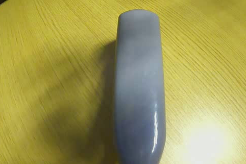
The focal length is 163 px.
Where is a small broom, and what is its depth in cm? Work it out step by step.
Position in the image: (139, 94)
Opposite edges: (117, 146), (164, 146)
Apparent span = 164 - 117 = 47 px
Actual span ≈ 2.7 cm
Distance = focal length · actual span / apparent span = 163 · 2.7 / 47 = 9.4 cm
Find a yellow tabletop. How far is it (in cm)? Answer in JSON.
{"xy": [19, 94], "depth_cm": 13.1}
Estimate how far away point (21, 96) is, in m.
0.131
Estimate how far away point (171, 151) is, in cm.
13.1
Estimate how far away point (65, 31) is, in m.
0.155
